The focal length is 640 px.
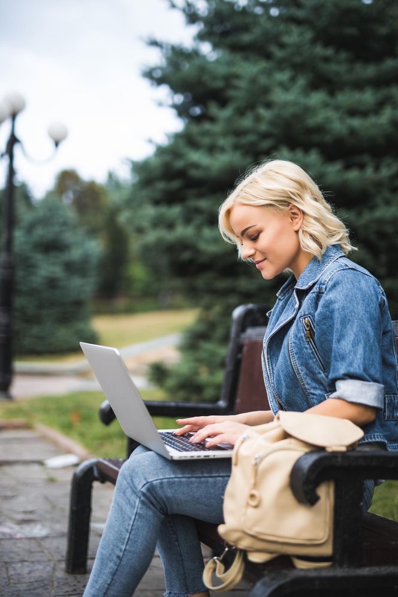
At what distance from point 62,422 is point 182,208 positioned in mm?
2759

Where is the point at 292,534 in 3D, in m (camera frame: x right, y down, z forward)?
(0.22, 0.55, 1.50)

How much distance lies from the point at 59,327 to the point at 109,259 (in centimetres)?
1927

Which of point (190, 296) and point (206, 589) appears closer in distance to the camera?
point (206, 589)

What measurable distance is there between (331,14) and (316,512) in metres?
6.60

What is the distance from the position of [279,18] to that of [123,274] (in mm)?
31896

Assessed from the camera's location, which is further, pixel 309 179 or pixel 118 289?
pixel 118 289

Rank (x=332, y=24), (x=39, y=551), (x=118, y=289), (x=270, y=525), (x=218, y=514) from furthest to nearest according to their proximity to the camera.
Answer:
(x=118, y=289) → (x=332, y=24) → (x=39, y=551) → (x=218, y=514) → (x=270, y=525)

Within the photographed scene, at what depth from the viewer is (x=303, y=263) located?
204 cm

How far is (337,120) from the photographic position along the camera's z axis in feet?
21.6

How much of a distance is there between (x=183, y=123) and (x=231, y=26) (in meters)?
1.25

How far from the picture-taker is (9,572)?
9.76 feet

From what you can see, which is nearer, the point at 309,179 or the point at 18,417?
the point at 309,179

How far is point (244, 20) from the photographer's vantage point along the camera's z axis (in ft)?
24.4

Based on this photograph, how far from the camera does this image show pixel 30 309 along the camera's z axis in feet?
62.0

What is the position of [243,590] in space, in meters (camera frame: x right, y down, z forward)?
(0.20, 1.33, 2.93)

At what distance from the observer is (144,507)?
5.92ft

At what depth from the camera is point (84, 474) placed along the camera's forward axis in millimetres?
2980

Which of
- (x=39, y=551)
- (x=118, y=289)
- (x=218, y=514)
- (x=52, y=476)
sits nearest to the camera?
(x=218, y=514)

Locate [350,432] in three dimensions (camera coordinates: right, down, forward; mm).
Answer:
(374, 331, 1588)

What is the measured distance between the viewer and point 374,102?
679 cm

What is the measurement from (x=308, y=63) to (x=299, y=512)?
632 cm

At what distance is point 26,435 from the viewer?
6.53m
